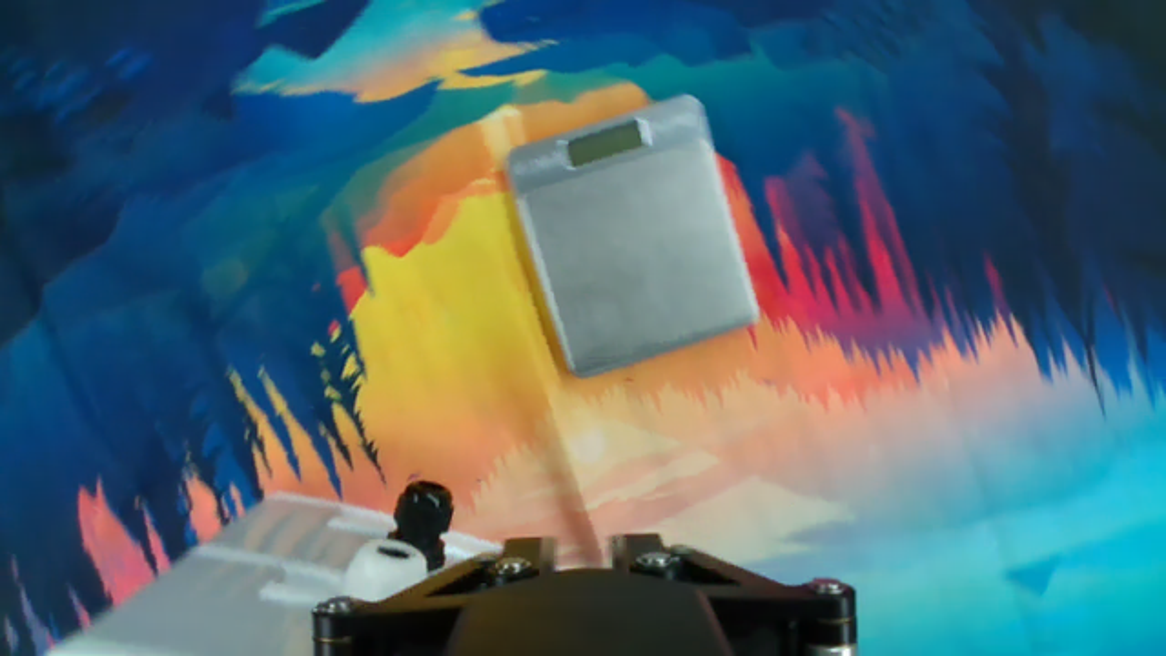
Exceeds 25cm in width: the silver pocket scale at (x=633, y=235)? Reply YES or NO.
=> NO.
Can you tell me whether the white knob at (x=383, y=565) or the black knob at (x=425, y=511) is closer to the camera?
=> white knob
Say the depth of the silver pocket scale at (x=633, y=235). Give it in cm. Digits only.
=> 44.2
